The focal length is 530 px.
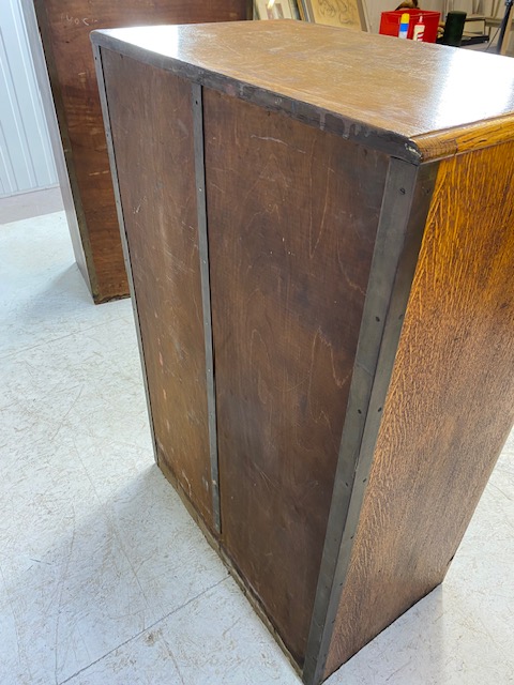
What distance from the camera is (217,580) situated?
1.60 meters

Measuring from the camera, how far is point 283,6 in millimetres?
3016

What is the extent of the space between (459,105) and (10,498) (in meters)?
1.81

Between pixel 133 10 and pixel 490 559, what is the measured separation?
253cm

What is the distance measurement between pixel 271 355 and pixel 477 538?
1.21 metres

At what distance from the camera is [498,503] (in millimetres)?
1857

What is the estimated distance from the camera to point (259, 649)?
144 cm

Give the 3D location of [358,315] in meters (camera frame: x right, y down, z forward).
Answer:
(0.14, -0.04, 0.74)

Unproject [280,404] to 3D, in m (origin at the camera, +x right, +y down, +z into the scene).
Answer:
(0.04, 0.12, 1.02)

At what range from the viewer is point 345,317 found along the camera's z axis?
762mm

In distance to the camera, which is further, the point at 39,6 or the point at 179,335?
the point at 39,6

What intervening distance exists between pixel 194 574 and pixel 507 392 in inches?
42.3

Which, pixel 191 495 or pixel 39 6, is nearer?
pixel 191 495

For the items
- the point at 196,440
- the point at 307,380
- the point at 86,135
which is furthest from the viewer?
the point at 86,135

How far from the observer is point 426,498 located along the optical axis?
3.75 ft

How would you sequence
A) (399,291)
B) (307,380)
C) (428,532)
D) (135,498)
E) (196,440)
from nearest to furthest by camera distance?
(399,291) → (307,380) → (428,532) → (196,440) → (135,498)

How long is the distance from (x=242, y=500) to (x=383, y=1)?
4635mm

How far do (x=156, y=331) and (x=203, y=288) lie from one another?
43 cm

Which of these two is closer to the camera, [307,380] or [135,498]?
[307,380]

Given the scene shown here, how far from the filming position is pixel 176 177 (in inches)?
42.3

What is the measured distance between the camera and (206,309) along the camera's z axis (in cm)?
115

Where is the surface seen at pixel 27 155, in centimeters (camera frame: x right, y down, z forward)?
(-163, -133, 375)

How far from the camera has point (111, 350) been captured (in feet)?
8.37
